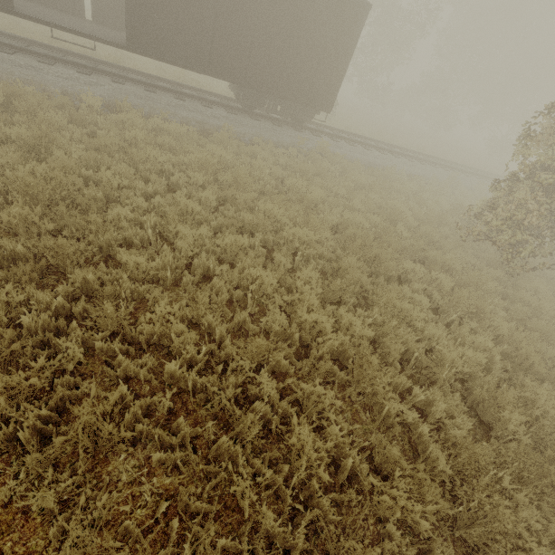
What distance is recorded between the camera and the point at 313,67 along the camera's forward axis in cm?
1118

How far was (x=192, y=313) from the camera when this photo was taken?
4.07 metres

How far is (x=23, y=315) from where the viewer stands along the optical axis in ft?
11.5

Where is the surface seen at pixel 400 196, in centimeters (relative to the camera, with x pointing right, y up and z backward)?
(492, 323, -1157)

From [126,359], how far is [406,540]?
11.7 ft

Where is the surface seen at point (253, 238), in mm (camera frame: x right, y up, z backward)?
(-496, 824, -6090)

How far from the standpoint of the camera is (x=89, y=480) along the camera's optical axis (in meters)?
2.71

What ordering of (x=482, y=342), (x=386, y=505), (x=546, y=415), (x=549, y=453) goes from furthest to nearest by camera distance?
(x=482, y=342) > (x=546, y=415) > (x=549, y=453) > (x=386, y=505)

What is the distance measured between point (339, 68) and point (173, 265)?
11310 millimetres

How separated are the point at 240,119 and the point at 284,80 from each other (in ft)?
7.42

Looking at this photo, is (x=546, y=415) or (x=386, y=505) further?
(x=546, y=415)

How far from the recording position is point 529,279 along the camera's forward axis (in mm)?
8919

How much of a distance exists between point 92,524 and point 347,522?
2.35m

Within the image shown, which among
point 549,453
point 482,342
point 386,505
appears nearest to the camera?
point 386,505

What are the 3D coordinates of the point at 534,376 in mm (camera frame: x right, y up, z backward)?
(4989, -1910, -5646)

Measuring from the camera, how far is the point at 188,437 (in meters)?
3.00

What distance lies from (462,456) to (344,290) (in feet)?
10.6

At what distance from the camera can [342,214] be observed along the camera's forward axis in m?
8.75

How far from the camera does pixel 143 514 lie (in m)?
2.65

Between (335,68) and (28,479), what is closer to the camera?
(28,479)

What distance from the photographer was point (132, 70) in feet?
37.9

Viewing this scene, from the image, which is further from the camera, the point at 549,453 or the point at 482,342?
the point at 482,342
